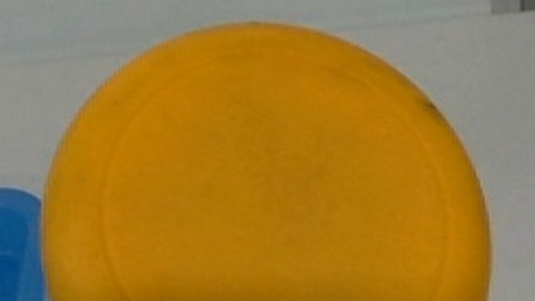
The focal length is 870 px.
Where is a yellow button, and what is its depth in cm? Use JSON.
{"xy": [269, 236], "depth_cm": 6.9}
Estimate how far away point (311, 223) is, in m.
0.07
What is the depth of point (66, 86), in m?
0.60
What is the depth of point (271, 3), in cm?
61.5
